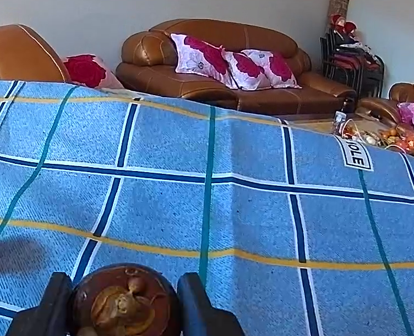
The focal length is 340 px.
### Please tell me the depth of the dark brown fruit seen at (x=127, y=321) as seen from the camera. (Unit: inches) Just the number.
3.6

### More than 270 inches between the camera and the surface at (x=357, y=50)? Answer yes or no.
No

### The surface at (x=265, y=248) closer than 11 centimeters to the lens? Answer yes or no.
No

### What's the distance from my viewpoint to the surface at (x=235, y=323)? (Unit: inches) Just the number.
3.6

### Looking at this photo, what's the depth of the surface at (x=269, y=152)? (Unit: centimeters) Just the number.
31.9

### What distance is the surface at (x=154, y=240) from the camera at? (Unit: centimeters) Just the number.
24.2

